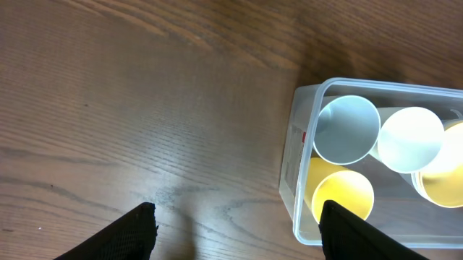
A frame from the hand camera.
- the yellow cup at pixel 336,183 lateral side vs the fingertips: Right
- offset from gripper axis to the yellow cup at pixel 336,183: 5 inches to the right; 4 inches down
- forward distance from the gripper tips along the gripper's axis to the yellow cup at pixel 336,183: 6 inches
